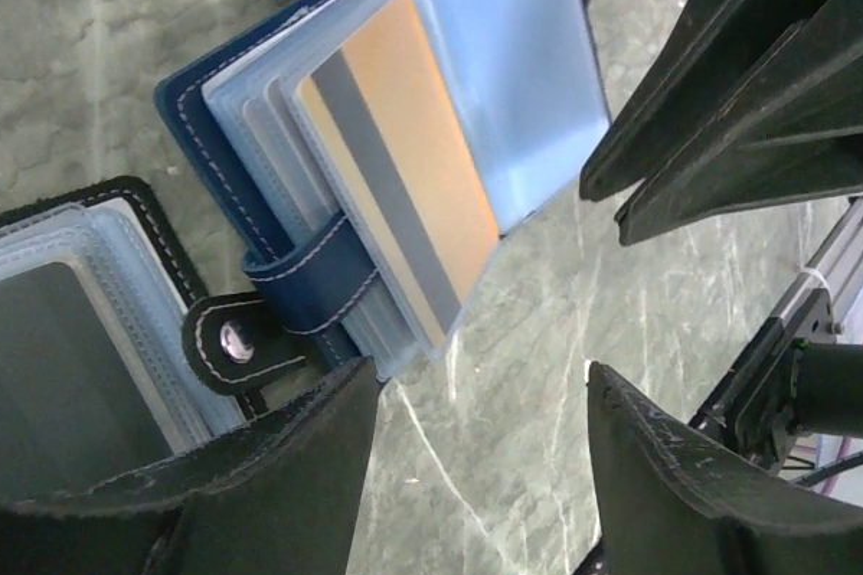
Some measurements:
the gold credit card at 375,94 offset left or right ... Left 2.7 cm
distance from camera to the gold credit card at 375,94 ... 15.3 cm
